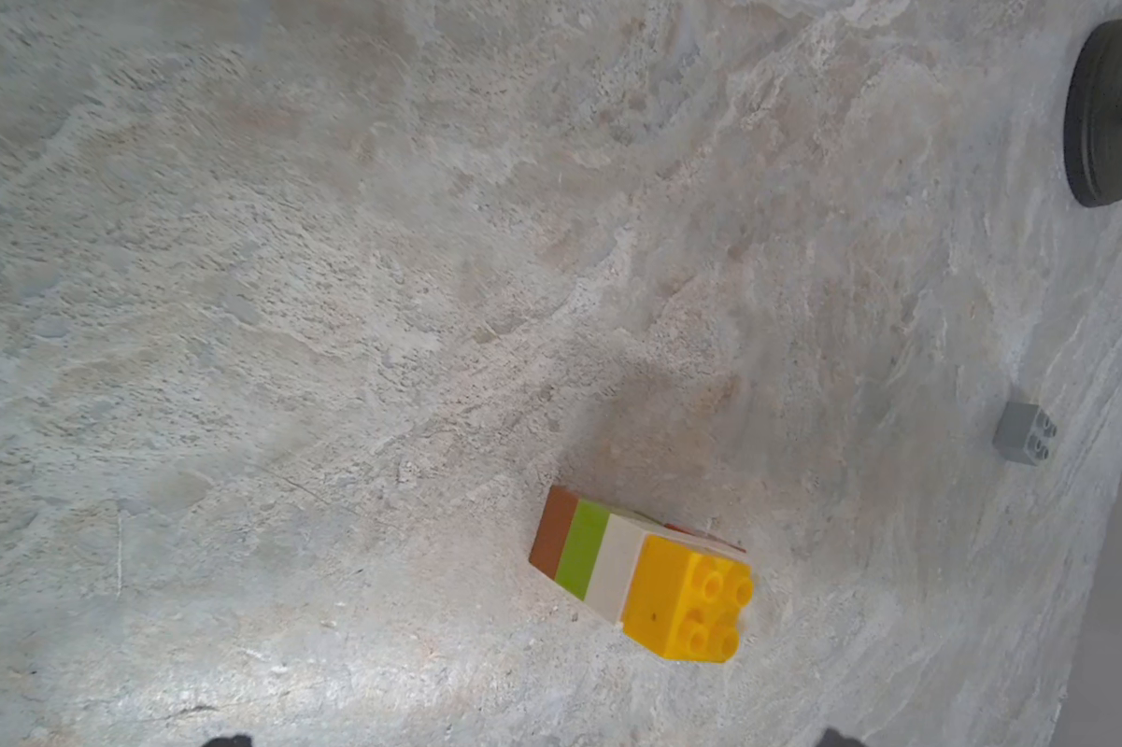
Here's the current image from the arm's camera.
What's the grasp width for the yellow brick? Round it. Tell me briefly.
Probably around 3 centimetres.

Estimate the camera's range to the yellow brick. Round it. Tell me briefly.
Somewhere near 18 centimetres.

